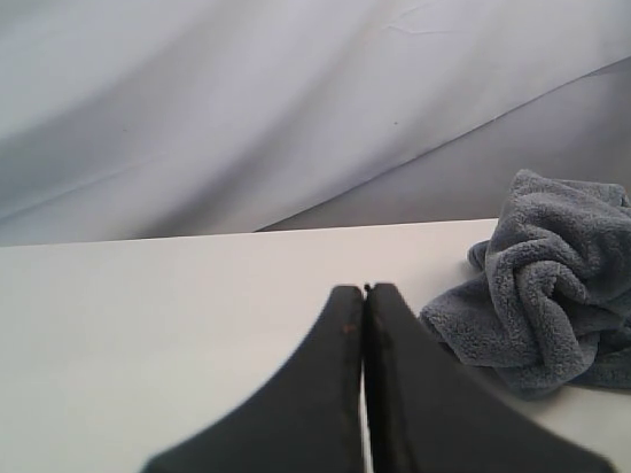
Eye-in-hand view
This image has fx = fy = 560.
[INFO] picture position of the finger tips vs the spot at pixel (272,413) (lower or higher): Higher.
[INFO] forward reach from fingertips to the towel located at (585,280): 18 centimetres.
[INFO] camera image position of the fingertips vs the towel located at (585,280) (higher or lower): Lower.
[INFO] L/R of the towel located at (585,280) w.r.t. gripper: Right.
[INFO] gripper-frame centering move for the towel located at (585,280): 12 centimetres right / 8 centimetres down.
